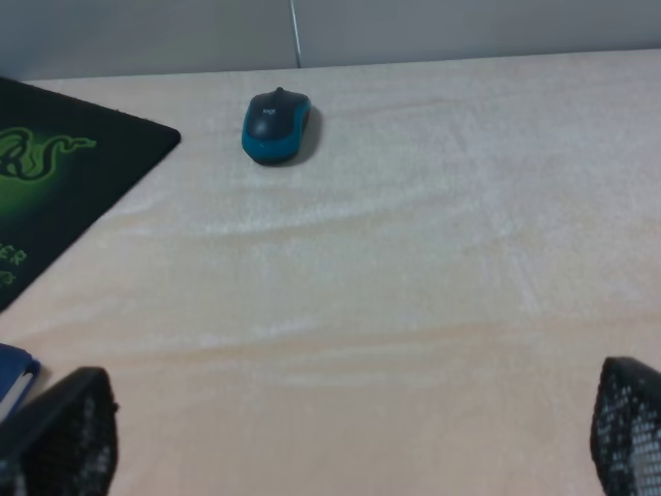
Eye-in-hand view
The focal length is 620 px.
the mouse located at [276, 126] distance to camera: 0.55 m
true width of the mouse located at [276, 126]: 0.05 m
